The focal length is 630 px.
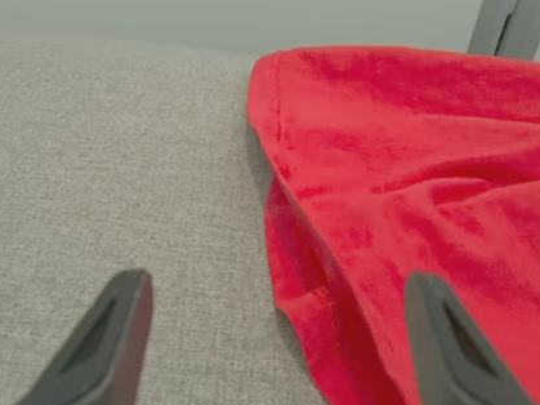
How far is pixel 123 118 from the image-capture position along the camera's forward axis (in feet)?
1.05

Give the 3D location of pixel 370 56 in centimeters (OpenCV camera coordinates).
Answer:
(5.4, -7.7, 34.0)

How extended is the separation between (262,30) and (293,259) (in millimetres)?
505

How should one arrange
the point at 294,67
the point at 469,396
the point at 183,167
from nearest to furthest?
the point at 469,396
the point at 183,167
the point at 294,67

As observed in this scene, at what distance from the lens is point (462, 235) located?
22.8cm

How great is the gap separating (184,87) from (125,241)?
0.14 meters

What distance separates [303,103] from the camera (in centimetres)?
31.5

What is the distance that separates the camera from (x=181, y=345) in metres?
0.20

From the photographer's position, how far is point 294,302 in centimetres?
20.6

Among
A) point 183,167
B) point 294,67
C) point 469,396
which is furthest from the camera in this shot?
point 294,67

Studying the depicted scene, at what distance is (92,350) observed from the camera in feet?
0.28

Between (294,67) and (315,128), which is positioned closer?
(315,128)

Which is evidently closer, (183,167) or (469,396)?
(469,396)

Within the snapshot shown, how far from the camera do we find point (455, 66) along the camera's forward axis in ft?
1.06

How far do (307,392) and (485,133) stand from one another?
149mm

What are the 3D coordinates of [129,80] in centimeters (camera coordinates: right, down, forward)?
(-7.9, -6.9, 36.3)

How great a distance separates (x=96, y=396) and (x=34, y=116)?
0.26 meters

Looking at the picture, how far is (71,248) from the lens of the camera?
0.771 ft

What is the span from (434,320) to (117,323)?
0.05m

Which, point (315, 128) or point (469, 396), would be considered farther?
point (315, 128)

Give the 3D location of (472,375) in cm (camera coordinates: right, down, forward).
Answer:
(2.6, 2.2, 8.0)

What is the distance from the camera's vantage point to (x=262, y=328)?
0.21 m

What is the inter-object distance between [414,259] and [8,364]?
0.14m
